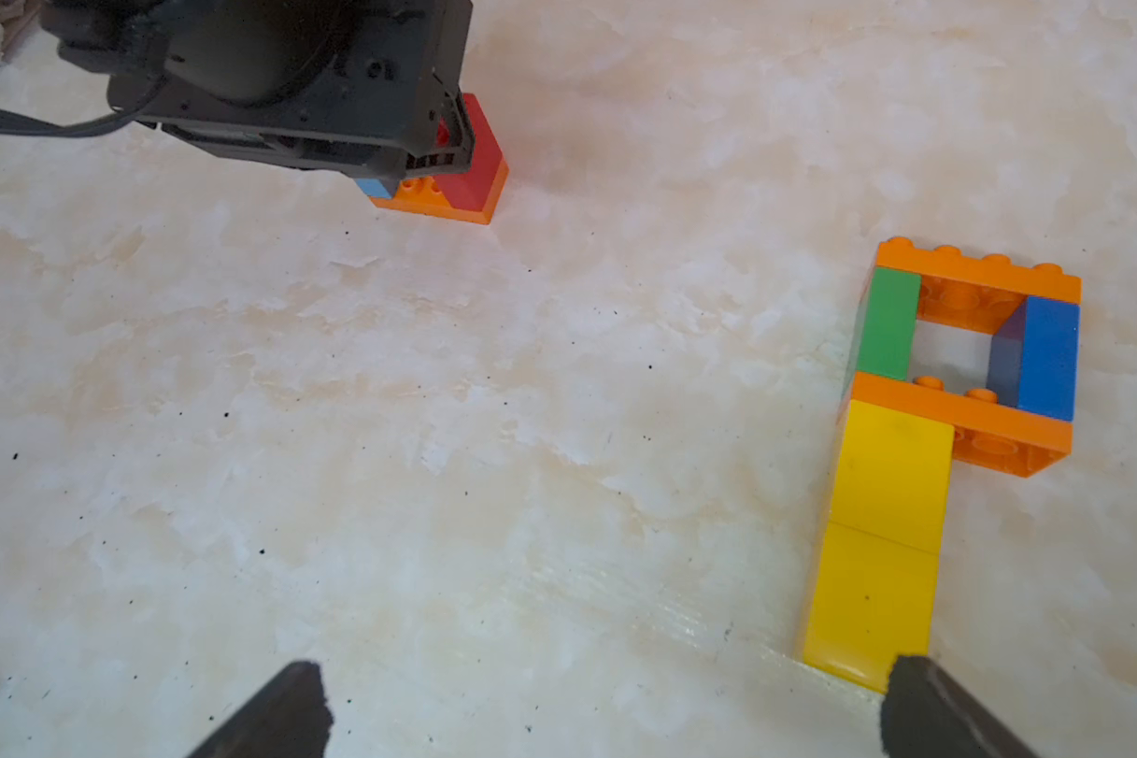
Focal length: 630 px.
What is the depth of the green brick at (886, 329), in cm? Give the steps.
Actual size ≈ 3.7 cm
Endpoints: (879, 375), (896, 270)
Size in the image = sqrt((896 - 879)^2 + (375 - 270)^2) = 106 px
Distance = focal length * actual size / size in the image = 630 * 3.7 / 106 = 22.0 cm
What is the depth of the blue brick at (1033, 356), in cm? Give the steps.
Actual size ≈ 3.7 cm
Endpoints: (1029, 411), (1039, 298)
Size in the image = sqrt((1039 - 1029)^2 + (411 - 298)^2) = 113 px
Distance = focal length * actual size / size in the image = 630 * 3.7 / 113 = 20.6 cm
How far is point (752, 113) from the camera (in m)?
0.300
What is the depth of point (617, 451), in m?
0.247
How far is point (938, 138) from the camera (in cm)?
27.7
